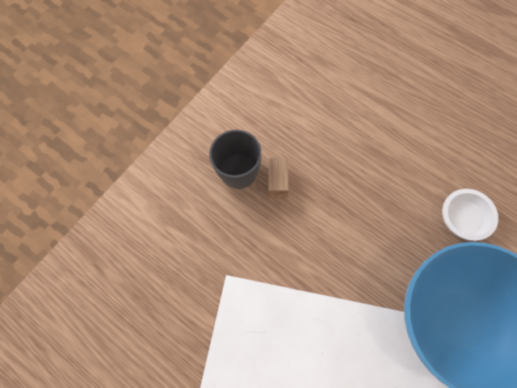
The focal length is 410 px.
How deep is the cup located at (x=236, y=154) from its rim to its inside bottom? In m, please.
0.047
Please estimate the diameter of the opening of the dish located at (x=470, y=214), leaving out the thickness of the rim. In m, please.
0.047
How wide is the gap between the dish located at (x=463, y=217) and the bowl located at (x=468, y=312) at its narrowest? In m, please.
0.028
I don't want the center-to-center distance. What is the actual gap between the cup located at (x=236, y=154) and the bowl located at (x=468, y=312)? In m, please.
0.180
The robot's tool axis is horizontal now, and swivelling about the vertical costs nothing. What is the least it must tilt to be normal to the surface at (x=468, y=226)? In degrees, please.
90
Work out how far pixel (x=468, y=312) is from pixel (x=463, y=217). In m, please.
0.098
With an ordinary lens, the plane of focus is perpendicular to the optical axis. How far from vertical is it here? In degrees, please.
71
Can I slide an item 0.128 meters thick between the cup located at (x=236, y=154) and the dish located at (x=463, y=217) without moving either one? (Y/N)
Y
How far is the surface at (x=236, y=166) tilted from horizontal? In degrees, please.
0
